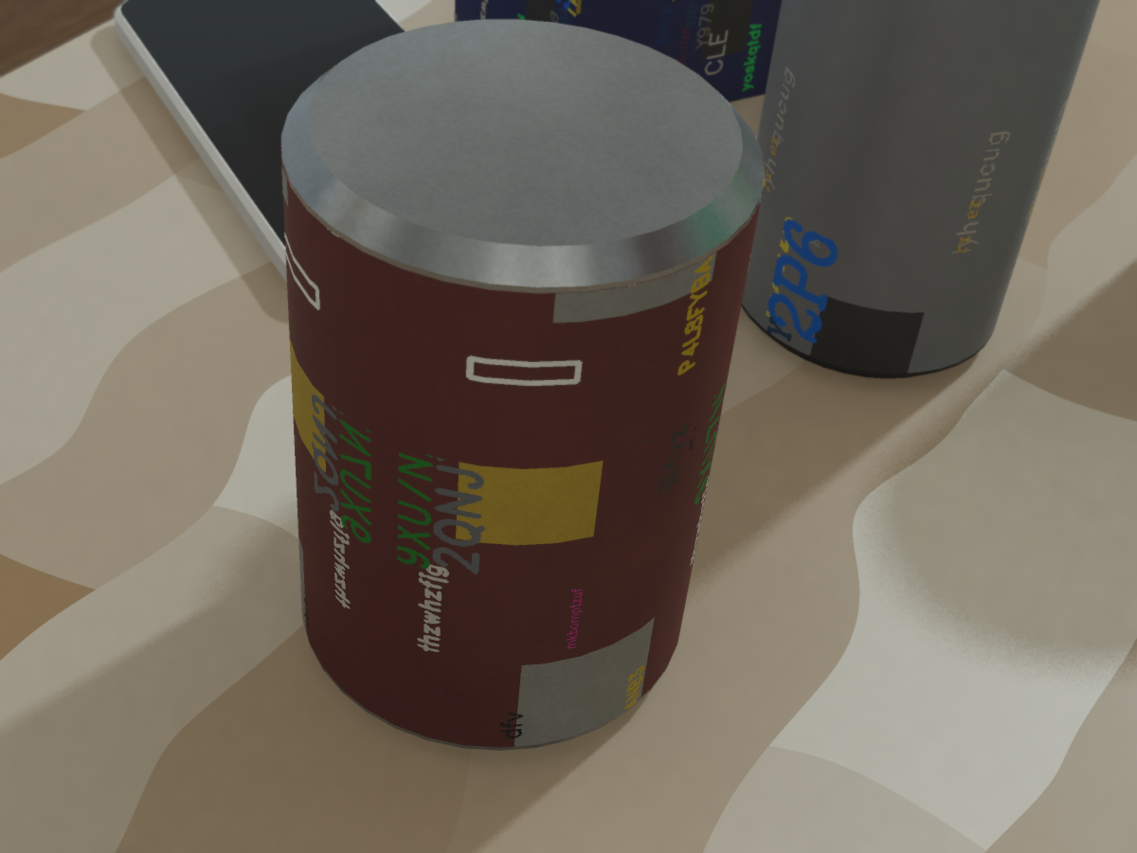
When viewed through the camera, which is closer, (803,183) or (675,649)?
(675,649)

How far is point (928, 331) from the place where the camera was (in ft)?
1.20

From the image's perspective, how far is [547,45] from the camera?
260 mm

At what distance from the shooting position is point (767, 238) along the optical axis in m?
0.37

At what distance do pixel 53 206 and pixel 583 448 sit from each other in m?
0.22

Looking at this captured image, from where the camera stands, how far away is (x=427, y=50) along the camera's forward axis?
256 millimetres

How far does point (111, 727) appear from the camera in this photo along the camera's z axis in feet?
0.94

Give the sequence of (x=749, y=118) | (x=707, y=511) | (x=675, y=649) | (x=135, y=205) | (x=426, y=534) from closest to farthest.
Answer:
(x=426, y=534) < (x=675, y=649) < (x=707, y=511) < (x=135, y=205) < (x=749, y=118)

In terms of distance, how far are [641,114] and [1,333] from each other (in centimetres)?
18.8

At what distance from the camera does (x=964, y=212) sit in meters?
0.34

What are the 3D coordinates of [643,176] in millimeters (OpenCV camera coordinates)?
(11, -36, 233)

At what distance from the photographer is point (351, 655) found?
281mm

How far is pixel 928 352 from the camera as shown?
0.37m

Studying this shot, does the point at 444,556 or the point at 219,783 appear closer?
the point at 444,556

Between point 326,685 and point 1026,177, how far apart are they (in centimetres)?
18.5

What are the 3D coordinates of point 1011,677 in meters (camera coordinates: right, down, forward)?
(0.087, 0.049, 0.312)

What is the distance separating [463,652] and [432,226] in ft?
0.27
